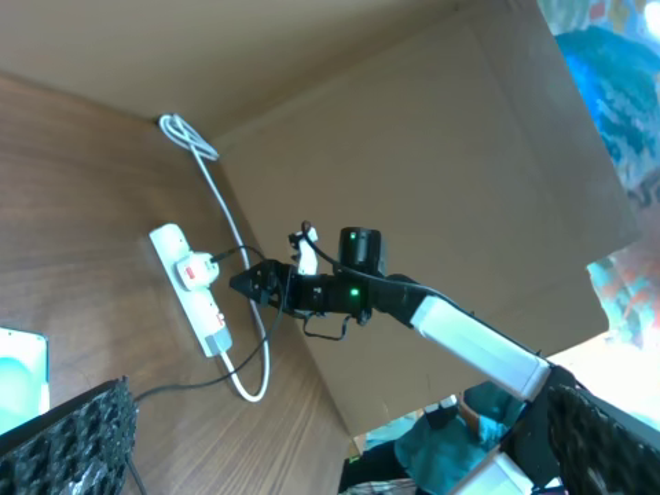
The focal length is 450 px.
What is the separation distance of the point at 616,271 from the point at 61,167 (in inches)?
107.69

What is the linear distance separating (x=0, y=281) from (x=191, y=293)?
26.6 centimetres

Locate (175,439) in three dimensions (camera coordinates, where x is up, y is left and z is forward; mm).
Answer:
(-221, 177, 517)

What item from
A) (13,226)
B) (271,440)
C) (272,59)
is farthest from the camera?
(272,59)

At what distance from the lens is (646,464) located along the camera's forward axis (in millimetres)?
66

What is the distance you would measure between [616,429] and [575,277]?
3.312 feet

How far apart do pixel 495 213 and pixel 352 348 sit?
45.2 centimetres

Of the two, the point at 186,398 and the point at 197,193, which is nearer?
the point at 186,398

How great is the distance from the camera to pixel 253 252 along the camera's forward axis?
3.320 ft

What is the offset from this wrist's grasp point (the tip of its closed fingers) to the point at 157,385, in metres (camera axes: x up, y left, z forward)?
(-0.129, 0.206, 0.435)

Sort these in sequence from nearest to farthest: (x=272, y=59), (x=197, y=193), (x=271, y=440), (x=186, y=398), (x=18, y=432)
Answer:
(x=18, y=432), (x=186, y=398), (x=271, y=440), (x=272, y=59), (x=197, y=193)

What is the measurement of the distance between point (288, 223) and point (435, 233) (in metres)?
0.338

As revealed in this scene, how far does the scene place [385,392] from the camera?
104.7 cm

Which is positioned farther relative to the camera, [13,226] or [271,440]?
[271,440]

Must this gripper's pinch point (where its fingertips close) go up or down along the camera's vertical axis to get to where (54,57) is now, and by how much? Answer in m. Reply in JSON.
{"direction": "up", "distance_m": 0.260}

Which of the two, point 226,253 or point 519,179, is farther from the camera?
point 519,179

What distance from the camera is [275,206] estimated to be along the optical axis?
1055 millimetres

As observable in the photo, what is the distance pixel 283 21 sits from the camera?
0.695 m

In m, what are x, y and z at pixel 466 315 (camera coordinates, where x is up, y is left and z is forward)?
(-0.090, -0.181, 0.579)

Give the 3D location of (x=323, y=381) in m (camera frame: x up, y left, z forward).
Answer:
(-0.322, 0.014, 1.071)

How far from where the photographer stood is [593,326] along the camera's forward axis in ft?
3.144

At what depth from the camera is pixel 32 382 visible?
14.92 inches

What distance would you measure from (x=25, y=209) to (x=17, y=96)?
157mm

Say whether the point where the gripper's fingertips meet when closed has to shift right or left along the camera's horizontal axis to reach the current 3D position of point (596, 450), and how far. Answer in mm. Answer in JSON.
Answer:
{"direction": "right", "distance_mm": 46}

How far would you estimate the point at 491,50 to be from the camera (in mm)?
916

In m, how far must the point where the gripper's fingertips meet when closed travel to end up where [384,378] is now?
0.998

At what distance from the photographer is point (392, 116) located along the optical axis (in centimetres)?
97.1
